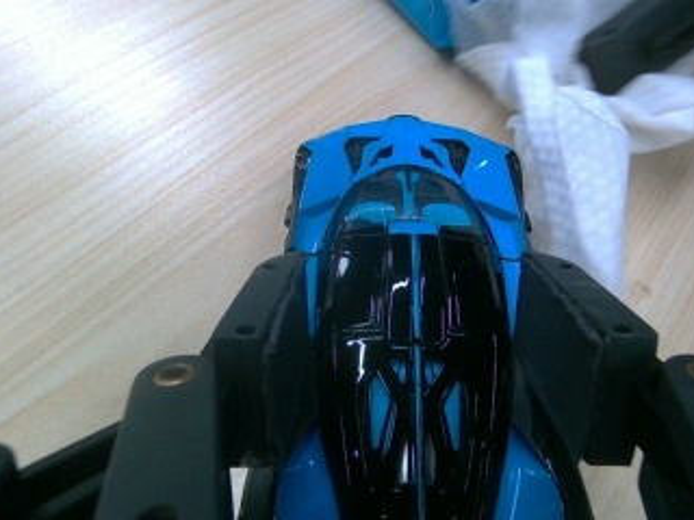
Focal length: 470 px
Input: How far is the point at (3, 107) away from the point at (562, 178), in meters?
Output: That's roughly 0.208 m.
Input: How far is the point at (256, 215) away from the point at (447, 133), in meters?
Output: That's roughly 0.068 m.
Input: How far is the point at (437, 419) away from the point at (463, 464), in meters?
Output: That's roughly 0.008 m.
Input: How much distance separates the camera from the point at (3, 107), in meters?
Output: 0.191 m or so.
